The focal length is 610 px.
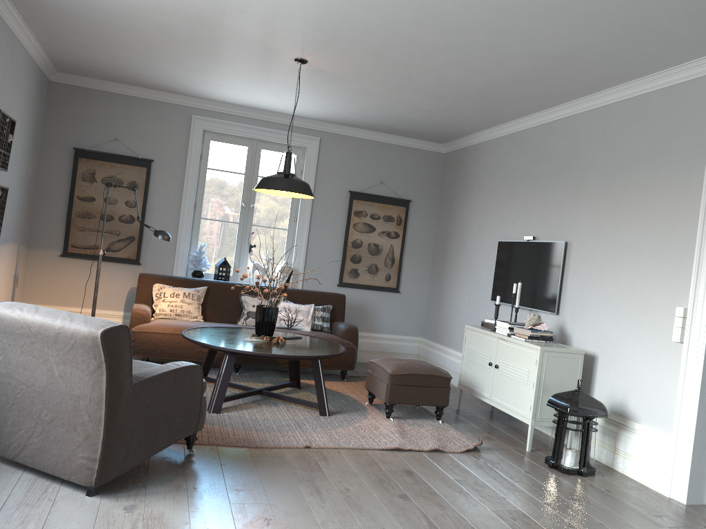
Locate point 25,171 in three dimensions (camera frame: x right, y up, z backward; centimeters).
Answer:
(-306, 84, -573)

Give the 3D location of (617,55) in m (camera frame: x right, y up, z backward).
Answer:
(1.72, 1.33, -3.97)

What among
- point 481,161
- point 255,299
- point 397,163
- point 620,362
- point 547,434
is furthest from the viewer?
point 397,163

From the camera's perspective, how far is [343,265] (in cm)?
720

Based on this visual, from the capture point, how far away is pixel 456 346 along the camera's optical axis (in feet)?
21.9

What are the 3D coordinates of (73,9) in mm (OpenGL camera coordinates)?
(-1994, 1788, -4360)

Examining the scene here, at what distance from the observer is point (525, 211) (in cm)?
570

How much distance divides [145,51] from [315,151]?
2373mm

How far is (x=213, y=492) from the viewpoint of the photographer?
298cm

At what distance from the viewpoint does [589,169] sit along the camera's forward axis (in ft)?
16.0

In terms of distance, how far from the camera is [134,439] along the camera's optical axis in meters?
2.92

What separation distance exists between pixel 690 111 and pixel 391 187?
381cm

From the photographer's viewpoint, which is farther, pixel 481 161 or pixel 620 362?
pixel 481 161

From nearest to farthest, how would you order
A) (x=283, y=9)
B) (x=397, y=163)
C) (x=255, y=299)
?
1. (x=283, y=9)
2. (x=255, y=299)
3. (x=397, y=163)

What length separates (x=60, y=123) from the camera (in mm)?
6296

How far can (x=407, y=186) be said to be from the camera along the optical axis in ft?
24.4

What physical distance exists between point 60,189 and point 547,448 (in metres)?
5.26

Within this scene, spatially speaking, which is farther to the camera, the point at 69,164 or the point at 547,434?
the point at 69,164

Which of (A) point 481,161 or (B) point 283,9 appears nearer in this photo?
(B) point 283,9

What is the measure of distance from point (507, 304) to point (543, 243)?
0.79 metres

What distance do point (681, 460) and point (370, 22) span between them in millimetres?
3332

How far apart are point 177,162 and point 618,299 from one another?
4.63 meters

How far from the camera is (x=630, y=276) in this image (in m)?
4.32
